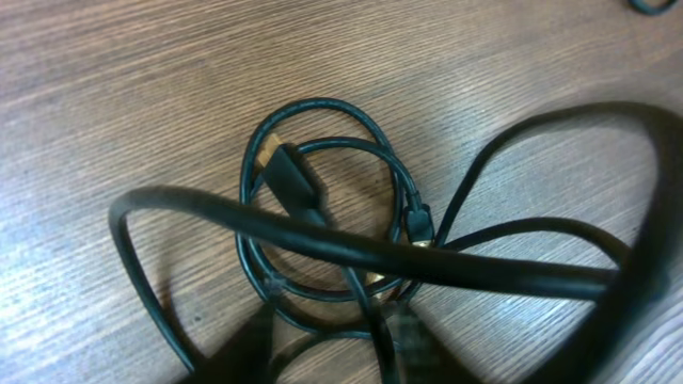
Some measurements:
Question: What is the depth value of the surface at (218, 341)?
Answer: 16.6 centimetres.

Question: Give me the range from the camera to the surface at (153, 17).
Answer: 16.7 centimetres.

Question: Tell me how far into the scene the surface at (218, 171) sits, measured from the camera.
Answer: 17.1 centimetres.

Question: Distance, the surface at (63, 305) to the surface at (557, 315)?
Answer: 27.8 centimetres.

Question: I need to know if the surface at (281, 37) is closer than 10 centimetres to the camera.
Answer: No.

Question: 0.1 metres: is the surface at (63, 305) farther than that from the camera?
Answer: Yes.

